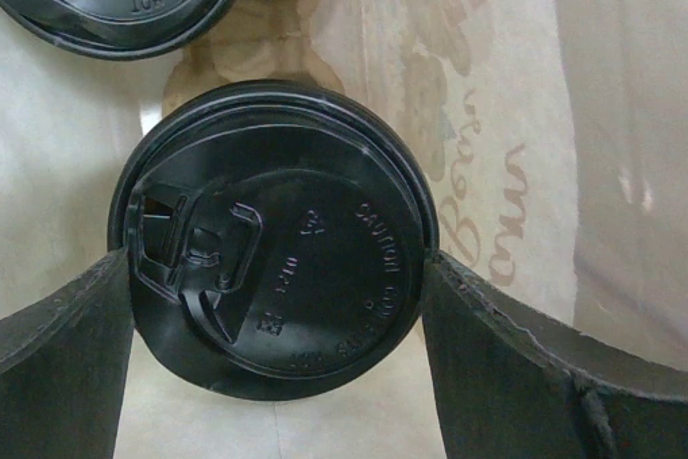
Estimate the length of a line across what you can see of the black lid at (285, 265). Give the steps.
True size: about 8.1 cm
Edges: (226, 88), (326, 388)
Size in the image = sqrt((326 - 226)^2 + (388 - 88)^2) = 316 px
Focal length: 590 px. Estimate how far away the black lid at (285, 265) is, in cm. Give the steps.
Distance = focal length * true size / size in the image = 590 * 8.1 / 316 = 15.1 cm
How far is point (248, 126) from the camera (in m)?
0.14
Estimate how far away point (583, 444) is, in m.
0.07
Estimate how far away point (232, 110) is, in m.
0.14
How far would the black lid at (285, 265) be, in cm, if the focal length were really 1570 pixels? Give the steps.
Distance = focal length * true size / size in the image = 1570 * 8.1 / 316 = 40.2 cm
